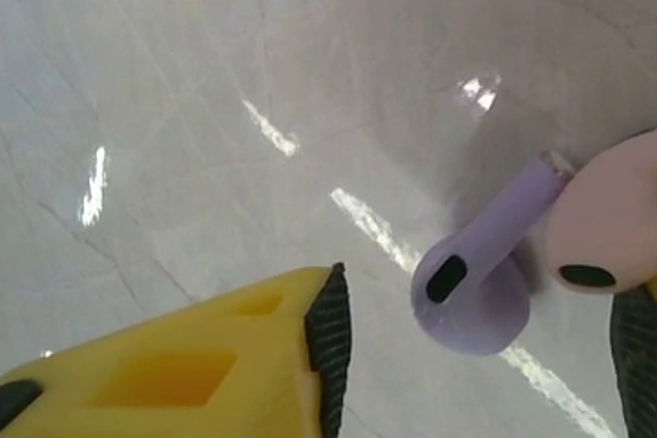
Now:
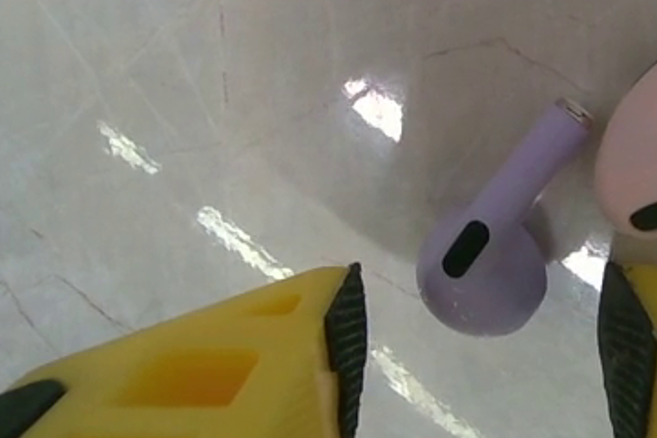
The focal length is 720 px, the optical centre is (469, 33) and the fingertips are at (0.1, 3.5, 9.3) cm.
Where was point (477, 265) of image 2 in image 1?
[455, 294]
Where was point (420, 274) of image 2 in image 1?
[412, 291]
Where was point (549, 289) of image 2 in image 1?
[531, 318]
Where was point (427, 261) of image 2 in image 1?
[416, 282]
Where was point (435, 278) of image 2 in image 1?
[421, 299]
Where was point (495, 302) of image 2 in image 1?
[476, 326]
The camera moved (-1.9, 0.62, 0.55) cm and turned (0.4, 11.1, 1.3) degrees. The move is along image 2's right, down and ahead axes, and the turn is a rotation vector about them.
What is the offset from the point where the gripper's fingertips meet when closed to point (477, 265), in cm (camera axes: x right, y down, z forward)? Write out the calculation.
Match in image 1: (455, 294)
Lens distortion: small
Without the rotation = (455, 294) rotated by (-0.4, -11.1, -1.3) degrees = (319, 307)
Disparity in x = 319 - 477 = -158 px
Pixels from centre = 319 - 469 = -150 px
Depth = (focal length * move right - pixels from centre * move ahead) / disparity = (720 * (-1.9) - (-150) * 0.55) / (-158) = (-1368 - (-82.5)) / (-158) = -1285.5 / (-158) = 8.1 cm
Right of the camera = (x - centre x) * depth / focal length = (477 - 469) * 8.1 / 720 = 0.1 cm
Down from the camera = (y - centre y) * depth / focal length = (265 - 33) * 8.1 / 720 = 2.6 cm
Offset = (right, down, depth) - fingertips = (0.1, 2.6, 8.1) - (0.1, 3.5, 9.3) = (0.0, -0.9, -1.2) cm
Between the fingers? maybe
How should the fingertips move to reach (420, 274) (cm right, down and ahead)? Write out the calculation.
Match in image 1: (412, 291)
Lens distortion: small
Without the rotation = (412, 291) rotated by (-0.4, -11.1, -1.3) degrees = (274, 309)
Disparity in x = 274 - 420 = -146 px
Pixels from centre = 274 - 469 = -195 px
Depth = (focal length * move right - pixels from centre * move ahead) / disparity = (720 * (-1.9) - (-195) * 0.55) / (-146) = (-1368 - (-107.25)) / (-146) = -1260.75 / (-146) = 8.6 cm
Right of the camera = (x - centre x) * depth / focal length = (420 - 469) * 8.6 / 720 = -0.6 cm
Down from the camera = (y - centre y) * depth / focal length = (274 - 33) * 8.6 / 720 = 2.9 cm
Offset = (right, down, depth) - fingertips = (-0.6, 2.9, 8.6) - (0.1, 3.5, 9.3) = (-0.7, -0.6, -0.7) cm
Between the fingers? yes
